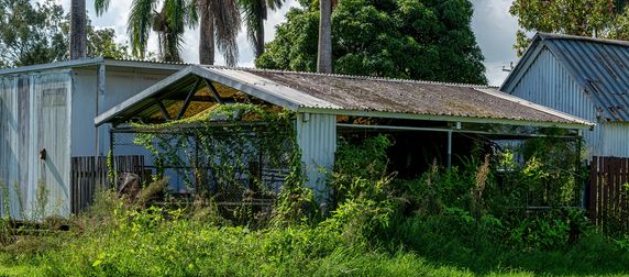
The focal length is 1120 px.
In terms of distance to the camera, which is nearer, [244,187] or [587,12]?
[244,187]

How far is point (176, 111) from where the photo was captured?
64.5 ft

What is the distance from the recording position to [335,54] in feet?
122

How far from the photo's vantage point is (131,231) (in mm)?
14619

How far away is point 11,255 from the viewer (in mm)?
16592

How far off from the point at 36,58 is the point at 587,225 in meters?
45.9

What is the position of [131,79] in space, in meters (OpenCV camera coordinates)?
(-3.26, -1.05, 19.90)

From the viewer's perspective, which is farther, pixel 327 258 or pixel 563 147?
pixel 563 147

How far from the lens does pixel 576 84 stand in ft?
69.7

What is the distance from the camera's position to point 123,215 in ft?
49.9

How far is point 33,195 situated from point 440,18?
66.0 feet

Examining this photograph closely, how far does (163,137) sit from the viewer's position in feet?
60.9

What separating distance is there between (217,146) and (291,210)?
260 centimetres

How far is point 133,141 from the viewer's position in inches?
734

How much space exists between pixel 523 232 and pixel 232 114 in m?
4.68

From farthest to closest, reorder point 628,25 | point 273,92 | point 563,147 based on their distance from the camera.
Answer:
point 628,25
point 563,147
point 273,92

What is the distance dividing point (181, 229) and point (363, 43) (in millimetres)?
23420

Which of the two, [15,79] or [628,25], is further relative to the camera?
[628,25]

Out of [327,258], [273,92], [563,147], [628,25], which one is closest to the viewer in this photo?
[327,258]

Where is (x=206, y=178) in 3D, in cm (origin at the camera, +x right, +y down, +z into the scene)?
(-167, 62, 1731)

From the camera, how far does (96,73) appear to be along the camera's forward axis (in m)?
19.6

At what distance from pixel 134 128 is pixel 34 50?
142 feet

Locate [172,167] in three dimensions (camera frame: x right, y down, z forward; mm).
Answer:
(-2302, 471, 18097)
